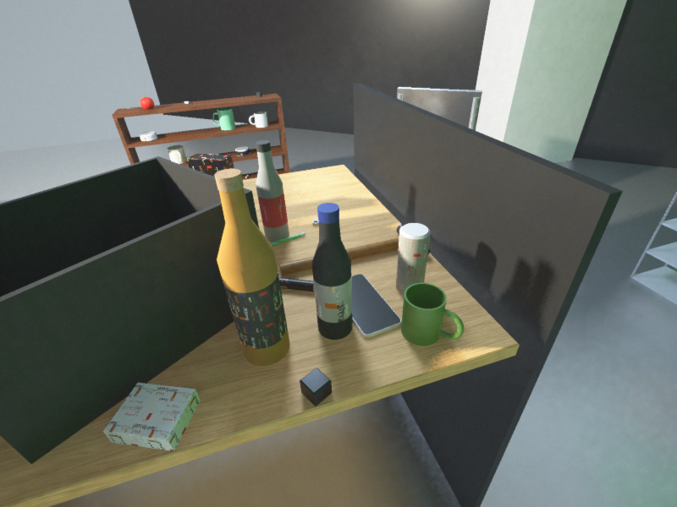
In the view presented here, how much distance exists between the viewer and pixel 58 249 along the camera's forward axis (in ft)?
2.092

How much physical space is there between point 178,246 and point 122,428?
242 millimetres

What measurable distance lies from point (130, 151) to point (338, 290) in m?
1.912

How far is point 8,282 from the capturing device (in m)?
0.597

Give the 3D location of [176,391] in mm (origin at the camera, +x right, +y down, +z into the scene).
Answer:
(-223, 191, 486)

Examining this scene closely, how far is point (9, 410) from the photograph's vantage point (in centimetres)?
40.1

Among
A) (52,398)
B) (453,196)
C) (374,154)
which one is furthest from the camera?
(374,154)

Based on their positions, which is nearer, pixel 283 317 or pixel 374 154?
pixel 283 317

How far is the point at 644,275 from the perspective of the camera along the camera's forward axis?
180.9 centimetres

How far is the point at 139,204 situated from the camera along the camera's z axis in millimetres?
722

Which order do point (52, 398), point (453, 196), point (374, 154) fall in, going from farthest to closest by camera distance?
point (374, 154)
point (453, 196)
point (52, 398)

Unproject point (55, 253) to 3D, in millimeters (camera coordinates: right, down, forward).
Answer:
(-509, -1, 635)

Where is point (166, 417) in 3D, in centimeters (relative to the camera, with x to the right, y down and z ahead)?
(-22.2, 21.1, 45.6)

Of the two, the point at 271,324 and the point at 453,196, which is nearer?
the point at 271,324

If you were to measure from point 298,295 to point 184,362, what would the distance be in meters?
0.228

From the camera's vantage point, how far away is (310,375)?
49.6 centimetres

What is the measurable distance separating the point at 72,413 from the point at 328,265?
0.386 meters

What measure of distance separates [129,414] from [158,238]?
9.15 inches

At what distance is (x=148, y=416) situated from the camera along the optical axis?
45.8 centimetres

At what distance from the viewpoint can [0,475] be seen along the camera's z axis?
43.1 centimetres

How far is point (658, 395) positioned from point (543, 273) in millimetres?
1211

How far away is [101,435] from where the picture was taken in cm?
46.8
